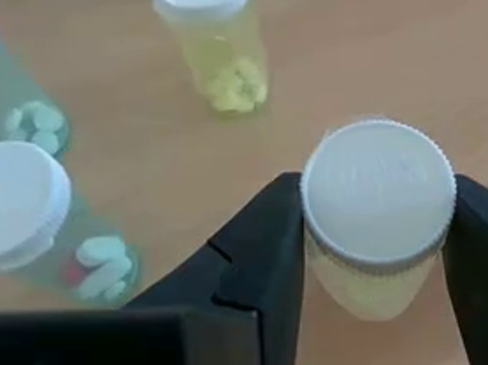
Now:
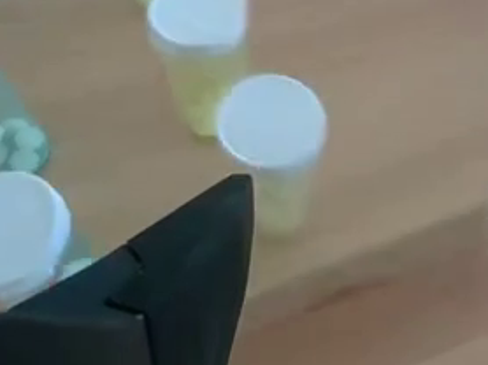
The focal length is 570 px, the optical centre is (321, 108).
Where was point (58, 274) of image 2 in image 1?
[67, 247]
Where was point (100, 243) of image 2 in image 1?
[120, 223]
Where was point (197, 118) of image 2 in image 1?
[216, 93]
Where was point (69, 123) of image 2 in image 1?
[88, 105]
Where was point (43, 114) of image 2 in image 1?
[60, 97]
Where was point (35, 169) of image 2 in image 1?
[55, 150]
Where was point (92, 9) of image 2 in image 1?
out of view
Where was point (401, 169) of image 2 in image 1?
[432, 137]
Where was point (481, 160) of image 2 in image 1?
out of view
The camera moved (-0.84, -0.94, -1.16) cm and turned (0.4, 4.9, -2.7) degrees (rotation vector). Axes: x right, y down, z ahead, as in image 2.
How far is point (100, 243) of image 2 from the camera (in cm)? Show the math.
In image 1: (120, 223)
Lens distortion: small
With the camera's turn undone = (120, 223) rotated by (-0.4, -4.9, 2.7) degrees = (57, 220)
Disparity in x = 57 - 100 = -43 px
Pixels from centre = 57 - 321 = -264 px
Depth = (focal length · move right - pixels from centre · move ahead) / disparity = (570 · (-0.84) - (-264) · (-1.16)) / (-43) = (-478.8 - 306.24) / (-43) = -785.04 / (-43) = 18.3 cm
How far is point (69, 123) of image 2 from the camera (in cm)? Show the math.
In image 1: (88, 105)
Lens distortion: small
With the camera's turn undone = (88, 105) rotated by (-0.4, -4.9, 2.7) degrees = (29, 96)
Disparity in x = 29 - 69 = -40 px
Pixels from centre = 29 - 321 = -292 px
Depth = (focal length · move right - pixels from centre · move ahead) / disparity = (570 · (-0.84) - (-292) · (-1.16)) / (-40) = (-478.8 - 338.72) / (-40) = -817.52 / (-40) = 20.4 cm
